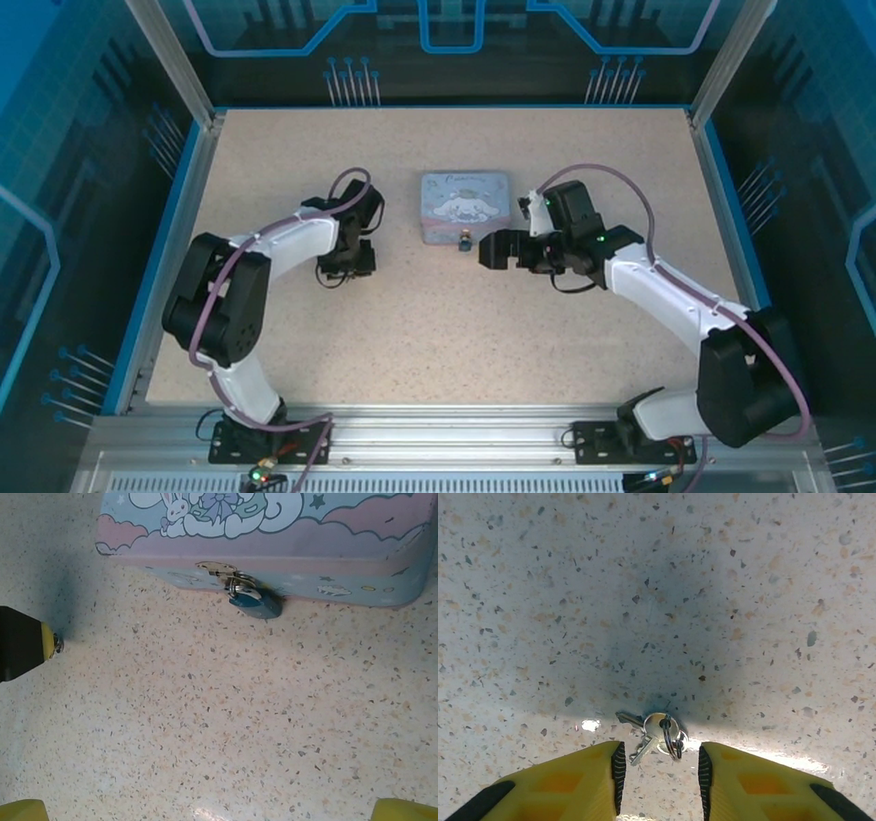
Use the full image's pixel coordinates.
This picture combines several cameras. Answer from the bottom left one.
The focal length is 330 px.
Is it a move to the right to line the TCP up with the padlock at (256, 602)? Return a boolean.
true
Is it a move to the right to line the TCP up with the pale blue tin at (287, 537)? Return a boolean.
true
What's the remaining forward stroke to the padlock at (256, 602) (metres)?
0.125 metres
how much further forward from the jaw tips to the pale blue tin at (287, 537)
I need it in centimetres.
7.8 centimetres
